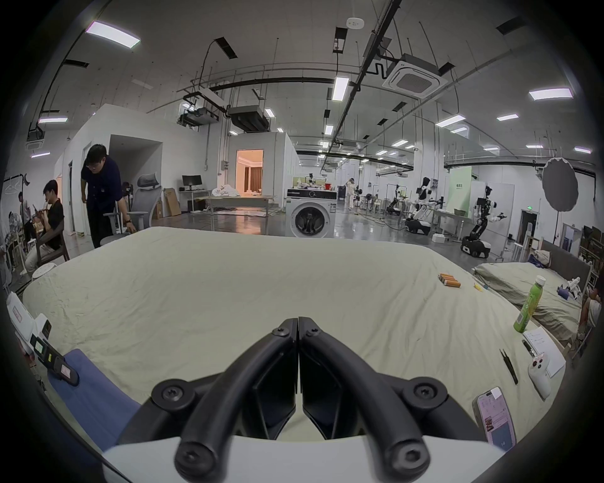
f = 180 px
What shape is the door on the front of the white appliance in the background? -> Round
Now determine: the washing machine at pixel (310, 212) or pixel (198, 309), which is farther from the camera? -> washing machine at pixel (310, 212)
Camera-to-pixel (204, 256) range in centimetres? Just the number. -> 67
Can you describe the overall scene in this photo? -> A black gripper reaches over a wide surface covered with a pale green sheet, with a few small items such as a phone and a green bottle near its edges. Behind it is a large indoor workspace with people on the left, a white front-loading appliance in the middle, and robotic equipment on the right. Lights, pipes and air-conditioning units hang from the ceiling.
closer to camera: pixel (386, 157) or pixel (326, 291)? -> pixel (326, 291)
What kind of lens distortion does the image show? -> Wide-angle fisheye distortion with dark corners
